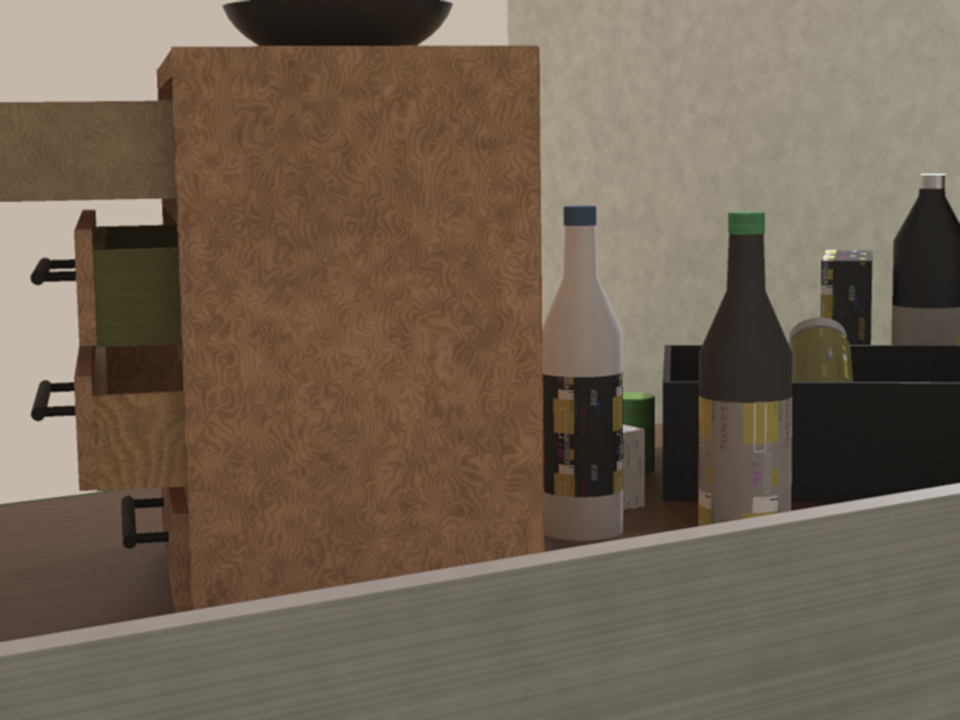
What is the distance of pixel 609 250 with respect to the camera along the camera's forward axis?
687.2 centimetres

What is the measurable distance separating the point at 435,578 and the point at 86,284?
46.4cm

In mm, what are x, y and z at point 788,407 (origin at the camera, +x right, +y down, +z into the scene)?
(251, 39, 1382)

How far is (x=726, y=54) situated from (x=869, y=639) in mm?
5528

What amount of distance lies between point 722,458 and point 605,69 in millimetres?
5561

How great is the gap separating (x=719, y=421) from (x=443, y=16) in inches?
15.41

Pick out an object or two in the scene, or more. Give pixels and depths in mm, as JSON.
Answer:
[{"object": "bowl", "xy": [337, 21], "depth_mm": 1258}]

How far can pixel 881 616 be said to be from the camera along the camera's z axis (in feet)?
3.201

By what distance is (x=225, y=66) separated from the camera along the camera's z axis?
1154 mm

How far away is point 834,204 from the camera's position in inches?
235.86

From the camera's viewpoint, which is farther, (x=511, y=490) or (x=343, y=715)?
(x=511, y=490)

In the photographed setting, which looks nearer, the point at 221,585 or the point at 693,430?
the point at 221,585

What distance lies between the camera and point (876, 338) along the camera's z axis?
5.909 meters

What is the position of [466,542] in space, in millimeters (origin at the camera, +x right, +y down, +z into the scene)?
(-10, 133, 1233)

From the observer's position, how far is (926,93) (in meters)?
5.658

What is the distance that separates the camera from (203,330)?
1.174 metres

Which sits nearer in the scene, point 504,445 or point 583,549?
point 583,549

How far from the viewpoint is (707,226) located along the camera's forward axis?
6456 millimetres
